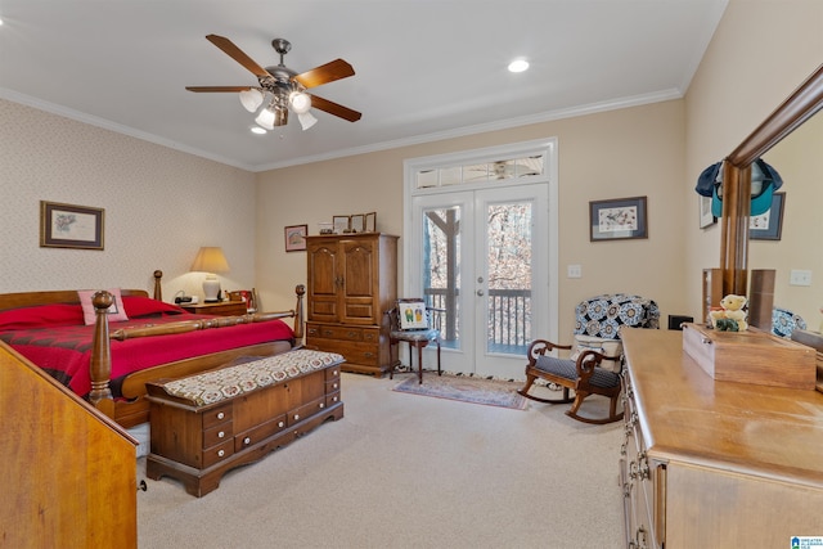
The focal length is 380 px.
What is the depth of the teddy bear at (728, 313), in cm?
132.7
